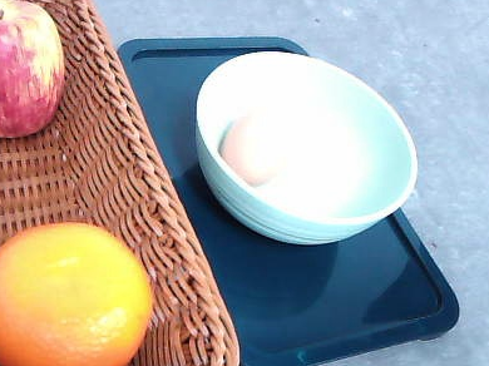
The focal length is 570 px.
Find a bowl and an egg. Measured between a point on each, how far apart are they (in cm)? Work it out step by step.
Bowl: at (349, 176), depth ≈ 38.1 cm
Egg: at (260, 147), depth ≈ 37.1 cm
Difference across the image ≈ 6.3 cm
Depth difference = 38.1 - 37.1 = 1.0 cm
Straight-line distance = sqrt(difference across the image^2 + depth difference^2) = sqrt(6.3^2 + 1.0^2) = 6.4 cm
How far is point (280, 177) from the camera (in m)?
0.382
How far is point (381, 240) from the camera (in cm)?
39.0
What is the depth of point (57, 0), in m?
0.357
